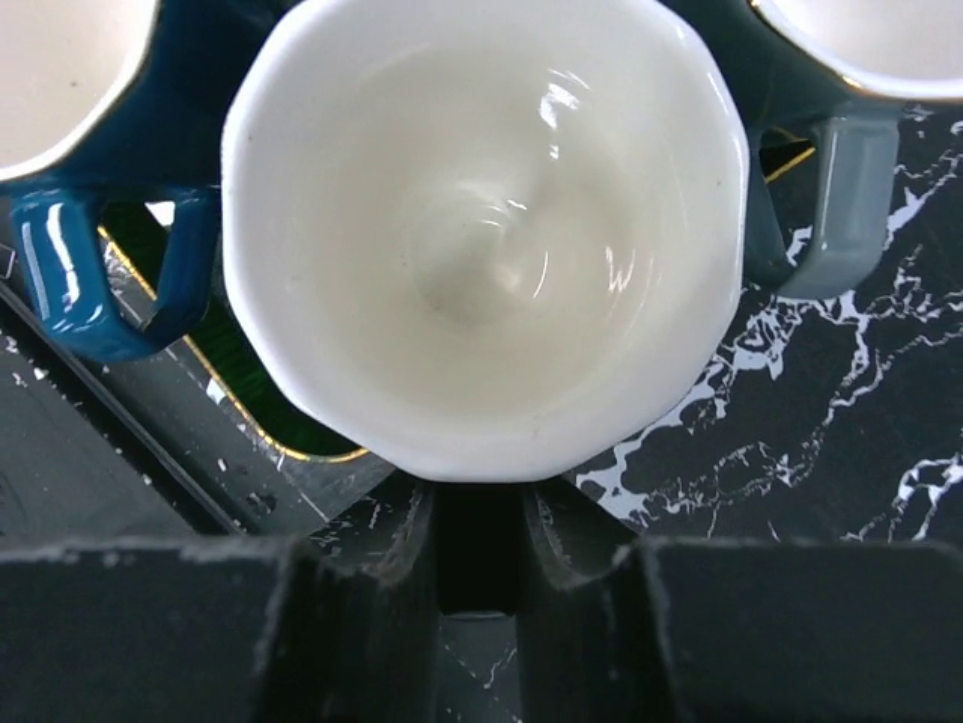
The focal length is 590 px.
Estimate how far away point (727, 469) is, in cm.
23.5
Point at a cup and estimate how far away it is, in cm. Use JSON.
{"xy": [486, 195], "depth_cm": 11.4}
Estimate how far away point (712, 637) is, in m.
0.031
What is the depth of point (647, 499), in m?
0.238
